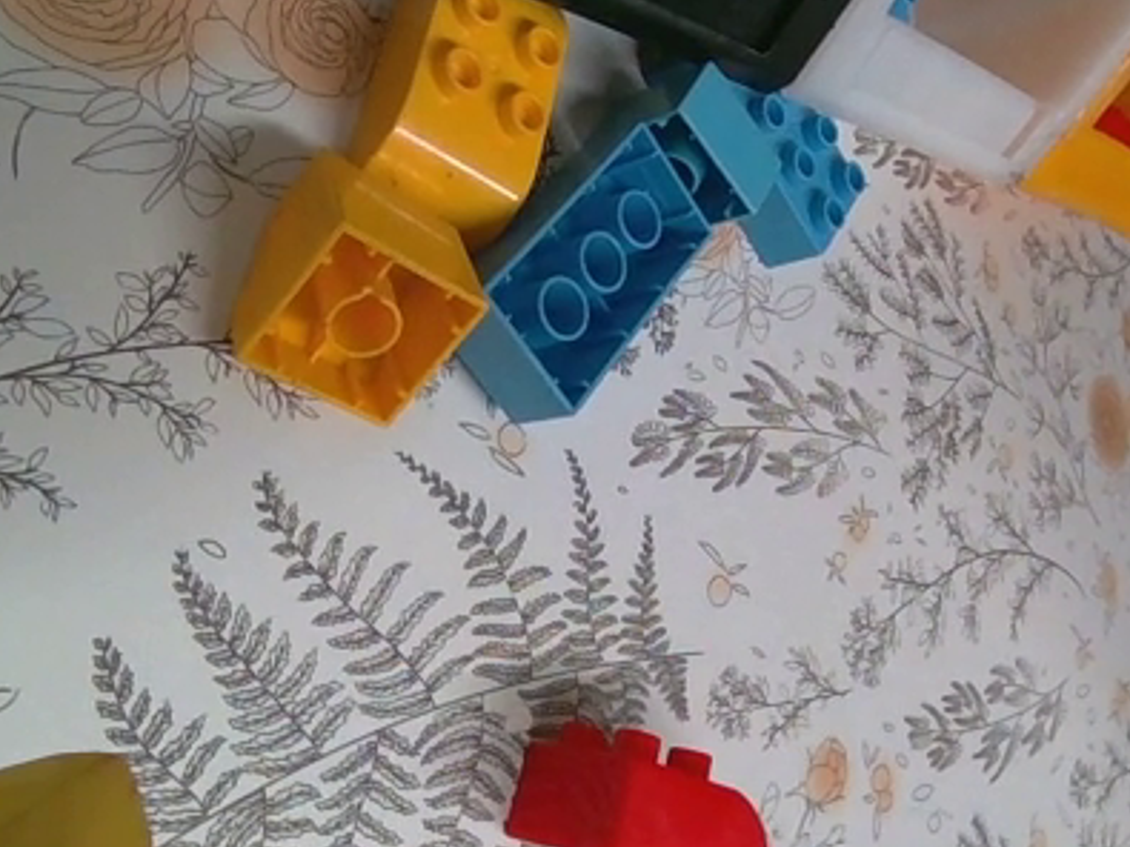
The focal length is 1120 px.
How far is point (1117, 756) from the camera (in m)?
0.434
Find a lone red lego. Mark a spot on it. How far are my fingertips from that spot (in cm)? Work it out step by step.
Where the fingertips would meet: pixel (697, 796), depth ≈ 9.4 cm
Lone red lego: pixel (636, 808), depth ≈ 21.0 cm
Forward = object depth - fingertip depth = 21.0 - 9.4 = 11.6 cm
Right of the fingertips ≈ -0.9 cm
Down from the fingertips ≈ 4.5 cm
Distance = sqrt(forward^2 + right^2 + down^2) = sqrt(11.6^2 + (-0.9)^2 + 4.5^2) = 12.5 cm
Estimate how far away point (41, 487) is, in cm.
17.1
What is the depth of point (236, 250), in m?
0.198
